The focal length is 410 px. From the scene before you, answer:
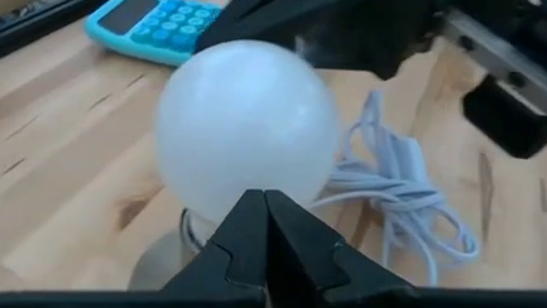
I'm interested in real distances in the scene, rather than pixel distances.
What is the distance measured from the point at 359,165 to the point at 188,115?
18.3 cm

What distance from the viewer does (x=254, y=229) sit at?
0.080 meters

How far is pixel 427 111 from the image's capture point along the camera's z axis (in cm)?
37.6

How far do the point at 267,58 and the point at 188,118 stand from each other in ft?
0.113

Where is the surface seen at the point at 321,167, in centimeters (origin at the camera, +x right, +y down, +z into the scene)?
(1.7, 0.5, 15.1)

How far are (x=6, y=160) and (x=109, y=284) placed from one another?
0.130 meters

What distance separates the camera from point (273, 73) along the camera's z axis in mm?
141

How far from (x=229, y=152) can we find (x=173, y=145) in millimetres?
20

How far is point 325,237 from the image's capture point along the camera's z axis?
0.255 feet

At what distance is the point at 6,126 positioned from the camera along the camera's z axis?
0.295 meters

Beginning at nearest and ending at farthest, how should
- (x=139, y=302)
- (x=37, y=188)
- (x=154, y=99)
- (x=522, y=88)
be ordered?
(x=139, y=302)
(x=522, y=88)
(x=37, y=188)
(x=154, y=99)

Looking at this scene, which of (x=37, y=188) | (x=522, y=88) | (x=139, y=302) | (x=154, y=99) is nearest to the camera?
(x=139, y=302)

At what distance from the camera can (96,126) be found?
0.306 meters

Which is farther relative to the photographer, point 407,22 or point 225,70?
point 407,22

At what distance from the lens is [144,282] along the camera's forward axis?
0.221 meters

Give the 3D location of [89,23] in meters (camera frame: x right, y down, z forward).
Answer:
(-0.175, -0.125, 0.368)

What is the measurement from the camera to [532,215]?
0.300 meters

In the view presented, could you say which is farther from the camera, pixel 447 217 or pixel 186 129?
pixel 447 217

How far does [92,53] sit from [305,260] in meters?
0.378

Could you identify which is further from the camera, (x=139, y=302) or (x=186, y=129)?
(x=186, y=129)

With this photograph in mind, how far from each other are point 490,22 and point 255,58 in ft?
0.305

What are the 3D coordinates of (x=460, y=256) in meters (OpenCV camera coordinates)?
(0.110, 0.061, 0.256)

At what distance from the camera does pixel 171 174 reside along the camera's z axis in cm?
14.4
